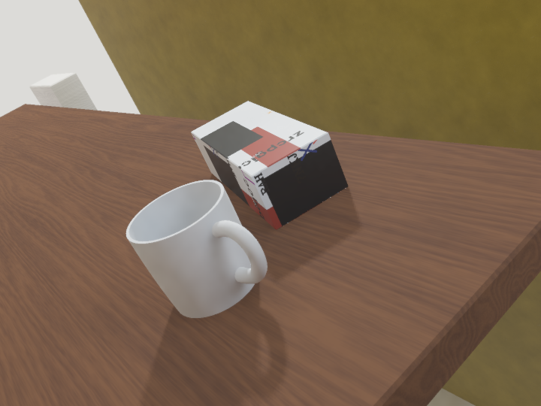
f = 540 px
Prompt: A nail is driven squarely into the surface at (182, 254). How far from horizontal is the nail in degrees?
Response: 1

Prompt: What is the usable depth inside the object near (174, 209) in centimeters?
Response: 6.2

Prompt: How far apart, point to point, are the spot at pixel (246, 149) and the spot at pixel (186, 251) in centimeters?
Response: 13.8

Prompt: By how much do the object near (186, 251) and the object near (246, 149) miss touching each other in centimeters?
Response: 3.0

